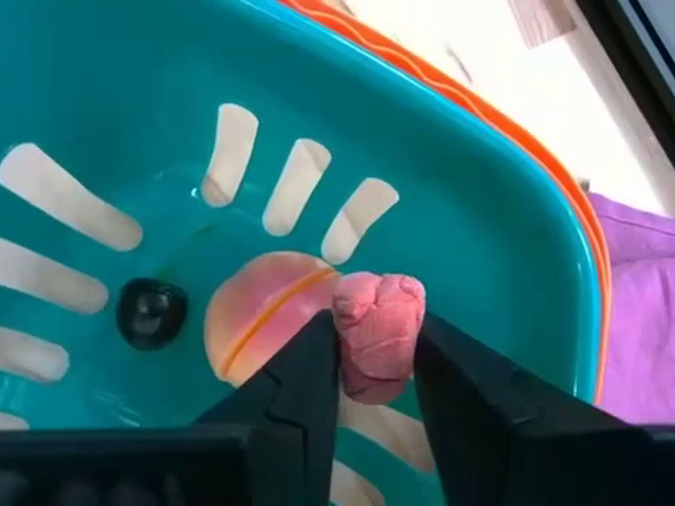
The surface at 501,391 is how far from the camera, in millimeters? Spell it out. sixty-eight millimetres
the depth at the surface at 390,323, in millimeters? Spell it out. ninety-three millimetres
Measure the surface at 447,42 to the surface at 144,146, straight line. I need it in millimeters. Spell it out. one hundred fifty-eight millimetres
What is the distance between the camera and the surface at 177,49, in millimeters? Spell it out. one hundred twenty-three millimetres
Nearer to camera: the surface at 259,408, or the surface at 447,42? the surface at 259,408
